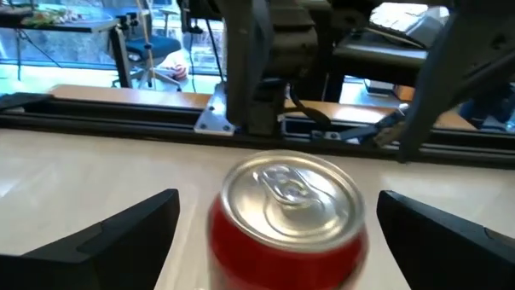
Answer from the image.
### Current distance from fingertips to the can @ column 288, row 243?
1.0 in

